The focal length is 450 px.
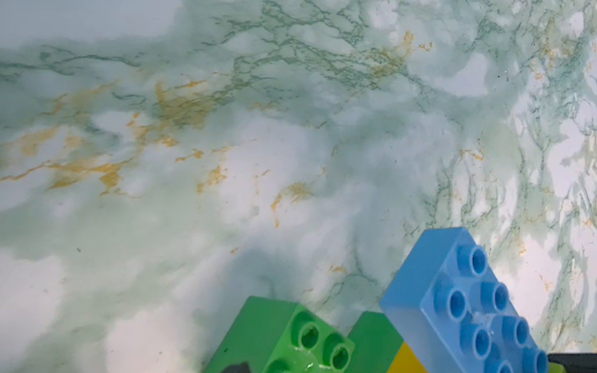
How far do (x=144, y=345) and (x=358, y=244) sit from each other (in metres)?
0.10

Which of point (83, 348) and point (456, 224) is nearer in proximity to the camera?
point (83, 348)

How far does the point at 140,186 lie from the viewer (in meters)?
0.19

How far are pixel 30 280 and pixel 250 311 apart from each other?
70mm

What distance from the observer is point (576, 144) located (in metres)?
0.38

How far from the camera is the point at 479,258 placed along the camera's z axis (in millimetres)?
143

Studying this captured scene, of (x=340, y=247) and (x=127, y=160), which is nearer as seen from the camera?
(x=127, y=160)

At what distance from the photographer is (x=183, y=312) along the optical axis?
19.3 cm

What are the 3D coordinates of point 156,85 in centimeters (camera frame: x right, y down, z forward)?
(-5.1, -3.8, 19.2)

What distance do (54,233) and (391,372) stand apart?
128mm

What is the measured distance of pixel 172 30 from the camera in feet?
0.64

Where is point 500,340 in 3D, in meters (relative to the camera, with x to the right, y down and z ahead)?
(0.068, 0.048, 0.145)

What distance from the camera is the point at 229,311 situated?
0.20m

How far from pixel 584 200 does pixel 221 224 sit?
343 mm

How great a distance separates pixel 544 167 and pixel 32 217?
332mm

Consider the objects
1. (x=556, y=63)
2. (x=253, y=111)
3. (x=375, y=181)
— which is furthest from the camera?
(x=556, y=63)

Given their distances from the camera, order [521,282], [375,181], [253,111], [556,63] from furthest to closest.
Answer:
[556,63], [521,282], [375,181], [253,111]

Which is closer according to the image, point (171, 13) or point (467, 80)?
point (171, 13)

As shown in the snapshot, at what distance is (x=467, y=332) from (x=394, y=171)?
12.9 cm

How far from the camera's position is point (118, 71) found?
186 millimetres

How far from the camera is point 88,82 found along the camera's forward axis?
0.594 feet

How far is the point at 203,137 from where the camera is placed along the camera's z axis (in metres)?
0.20

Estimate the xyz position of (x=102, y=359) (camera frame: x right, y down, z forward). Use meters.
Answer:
(-0.060, 0.052, 0.180)
